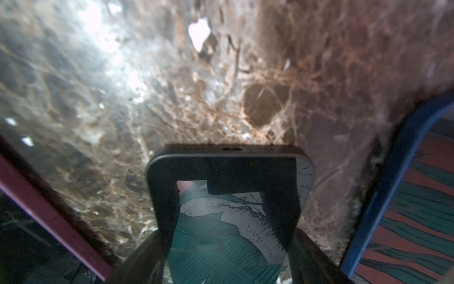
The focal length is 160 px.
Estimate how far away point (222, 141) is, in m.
0.067
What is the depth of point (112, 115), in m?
0.060
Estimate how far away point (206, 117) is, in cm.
6.1
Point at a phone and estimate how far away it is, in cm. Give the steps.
Position in the image: (229, 193)
Endpoints: (155, 214), (299, 214)
Span in pixels = 299 - 155 = 144 px
Real span: about 6.7 cm
Distance from the camera = focal length * real span / span in pixels = 160 * 6.7 / 144 = 7.4 cm
